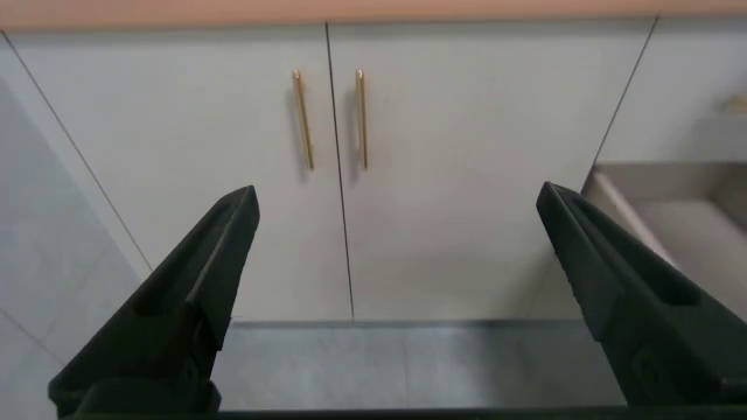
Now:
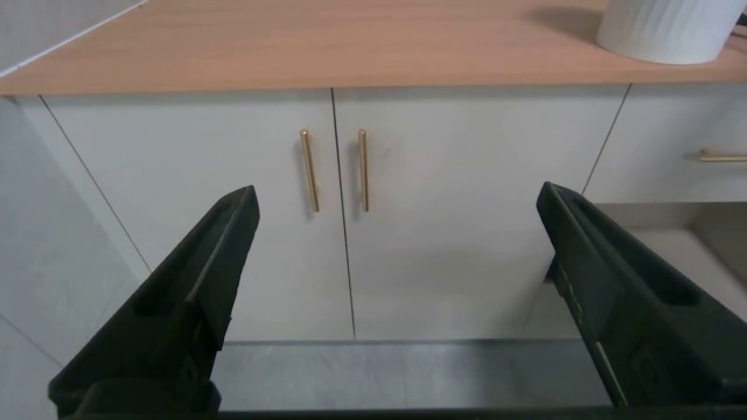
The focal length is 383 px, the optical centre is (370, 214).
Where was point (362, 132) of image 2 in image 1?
[360, 77]
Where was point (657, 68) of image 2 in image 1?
out of view
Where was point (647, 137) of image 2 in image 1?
[673, 83]
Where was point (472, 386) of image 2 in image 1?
[476, 371]
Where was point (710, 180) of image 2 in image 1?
[740, 135]
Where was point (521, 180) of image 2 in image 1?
[533, 134]
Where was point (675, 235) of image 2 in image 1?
[694, 205]
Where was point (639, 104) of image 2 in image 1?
[665, 43]
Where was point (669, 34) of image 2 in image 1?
out of view
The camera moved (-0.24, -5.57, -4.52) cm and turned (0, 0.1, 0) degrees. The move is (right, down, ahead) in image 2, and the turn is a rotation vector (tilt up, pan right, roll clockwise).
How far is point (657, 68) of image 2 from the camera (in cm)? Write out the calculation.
Match in image 1: out of view, so can't triangulate
Depth ~ 43.0 cm
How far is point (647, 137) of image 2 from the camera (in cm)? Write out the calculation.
Match in image 1: (673, 83)
Lens distortion: small
Corrected for the turn = (673, 83) rotated by (0, -0.1, 0) degrees = (672, 83)
Disparity in y = 83 - 137 = -54 px
Pixels from centre = 83 - 214 = -131 px
Depth = (focal length * move down - pixels from centre * move ahead) / disparity = (383 * (-5.57) - (-131) * (-4.52)) / (-54) = (-2133.31 - 592.12) / (-54) = -2725.43 / (-54) = 50.5 cm
